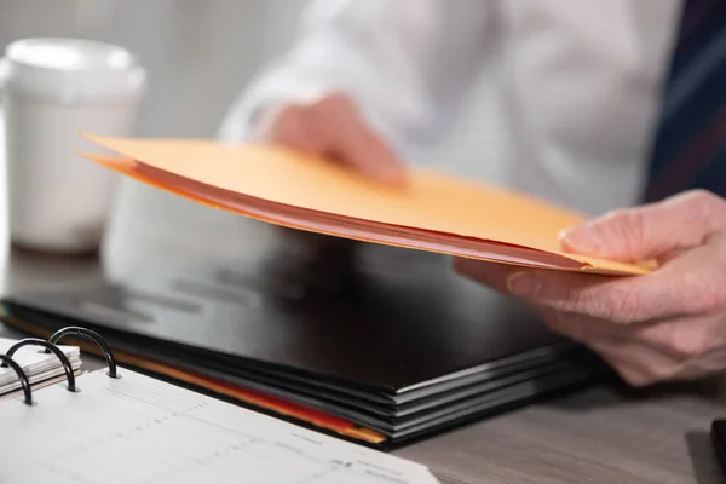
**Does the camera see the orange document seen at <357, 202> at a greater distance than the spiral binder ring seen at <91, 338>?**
Yes.

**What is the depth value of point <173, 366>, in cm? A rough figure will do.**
Maybe 70 cm.

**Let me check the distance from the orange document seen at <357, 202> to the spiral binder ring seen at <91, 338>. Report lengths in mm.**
I'd say 196 mm.

